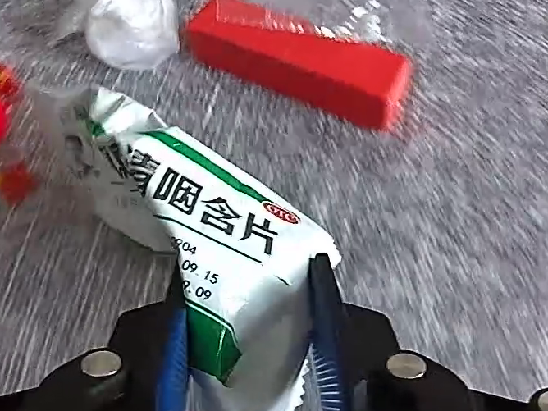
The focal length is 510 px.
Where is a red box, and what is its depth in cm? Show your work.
Pixel: (297, 60)
Edges: (284, 94), (310, 24)
Span in the image = √((310 − 284)² + (94 − 24)²) = 75 px
Physical span ≈ 2.6 cm
Depth = focal length × physical span ÷ span in the image = 510 × 2.6 ÷ 75 = 17.7 cm
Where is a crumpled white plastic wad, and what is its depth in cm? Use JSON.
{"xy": [130, 22], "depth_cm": 17.4}
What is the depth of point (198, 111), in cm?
18.1
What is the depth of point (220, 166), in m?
0.118
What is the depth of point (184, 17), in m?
0.209
